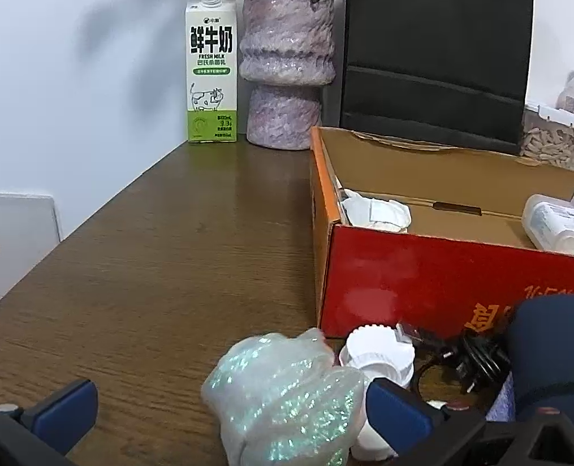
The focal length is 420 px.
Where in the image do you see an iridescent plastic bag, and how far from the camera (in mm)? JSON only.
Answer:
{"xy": [287, 409], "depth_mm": 129}

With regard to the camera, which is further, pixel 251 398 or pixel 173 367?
pixel 173 367

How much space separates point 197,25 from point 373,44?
0.782 feet

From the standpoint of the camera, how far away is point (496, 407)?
0.545 feet

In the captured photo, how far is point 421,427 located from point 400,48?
20.28 inches

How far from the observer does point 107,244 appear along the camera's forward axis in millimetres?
320

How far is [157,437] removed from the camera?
166mm

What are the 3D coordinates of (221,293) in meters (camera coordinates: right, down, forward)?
(-0.043, 0.039, 0.271)

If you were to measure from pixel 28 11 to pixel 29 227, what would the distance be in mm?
488

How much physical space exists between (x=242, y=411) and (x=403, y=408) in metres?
0.055

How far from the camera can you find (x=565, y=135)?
510mm

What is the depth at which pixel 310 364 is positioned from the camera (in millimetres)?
145

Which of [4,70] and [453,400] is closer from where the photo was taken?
[453,400]

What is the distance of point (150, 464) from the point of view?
0.152 metres

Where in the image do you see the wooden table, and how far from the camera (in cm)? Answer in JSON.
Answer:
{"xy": [146, 262], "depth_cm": 29.9}

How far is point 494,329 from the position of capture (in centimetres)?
22.5

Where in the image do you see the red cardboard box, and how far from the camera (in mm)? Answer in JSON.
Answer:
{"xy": [451, 296], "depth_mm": 216}

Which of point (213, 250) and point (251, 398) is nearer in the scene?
point (251, 398)

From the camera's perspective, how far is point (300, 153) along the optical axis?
57.3cm

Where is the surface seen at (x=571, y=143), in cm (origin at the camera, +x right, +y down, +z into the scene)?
(42.5, -14.3, 51.4)
